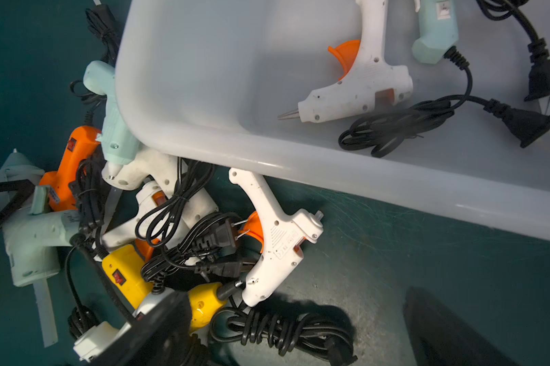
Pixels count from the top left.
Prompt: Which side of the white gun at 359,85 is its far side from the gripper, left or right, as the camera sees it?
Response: Right.

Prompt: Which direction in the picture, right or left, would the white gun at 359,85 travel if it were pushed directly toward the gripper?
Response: Left.

